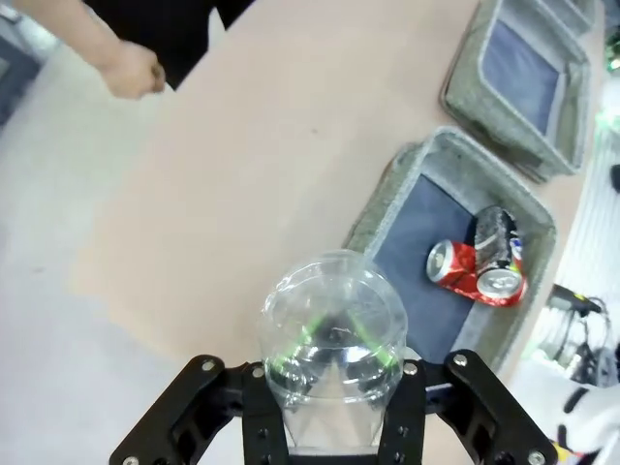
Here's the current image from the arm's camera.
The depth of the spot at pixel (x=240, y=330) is 38.7 cm.
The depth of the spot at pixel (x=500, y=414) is 8.2 cm.
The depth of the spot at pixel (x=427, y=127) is 43.4 cm.
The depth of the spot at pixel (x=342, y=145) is 41.4 cm.
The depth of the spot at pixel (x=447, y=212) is 42.5 cm.
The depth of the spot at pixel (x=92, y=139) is 118.8 cm.
